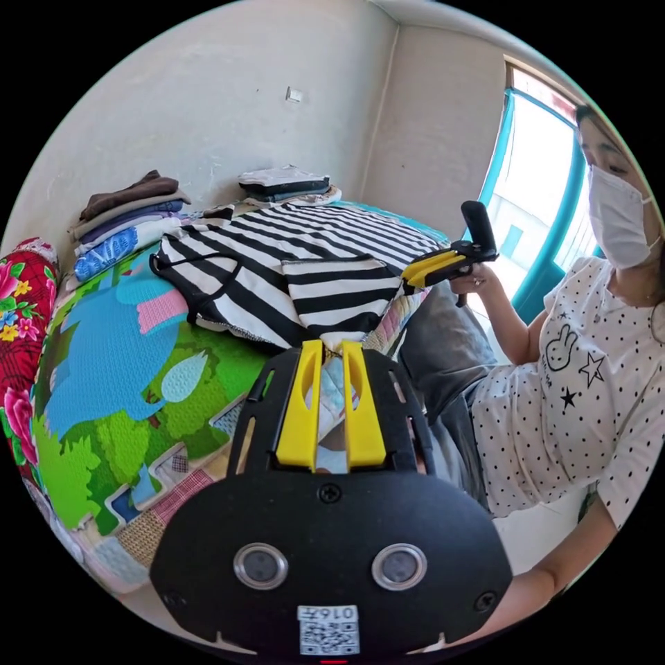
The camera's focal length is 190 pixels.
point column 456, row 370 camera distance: 51.7 cm
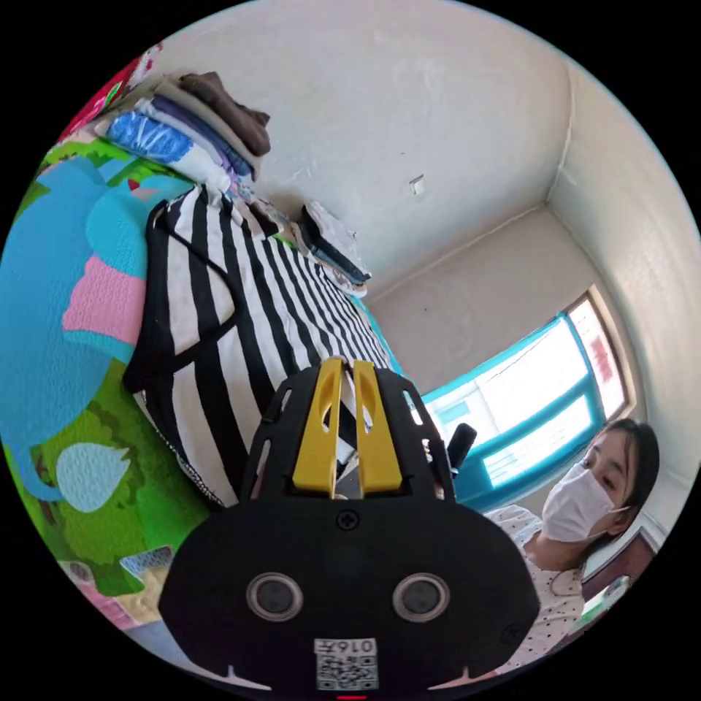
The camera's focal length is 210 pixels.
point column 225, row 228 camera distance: 34.7 cm
